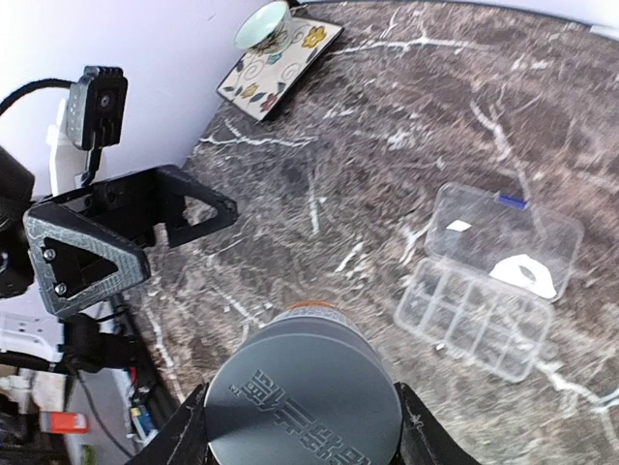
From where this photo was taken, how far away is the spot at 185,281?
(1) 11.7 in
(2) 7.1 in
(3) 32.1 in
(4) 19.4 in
4
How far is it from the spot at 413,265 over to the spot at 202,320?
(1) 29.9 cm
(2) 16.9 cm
1
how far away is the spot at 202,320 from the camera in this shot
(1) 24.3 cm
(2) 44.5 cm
2
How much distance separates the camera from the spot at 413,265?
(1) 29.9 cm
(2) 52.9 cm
1
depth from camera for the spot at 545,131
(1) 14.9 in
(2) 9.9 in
2
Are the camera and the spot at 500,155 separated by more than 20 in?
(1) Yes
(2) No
2
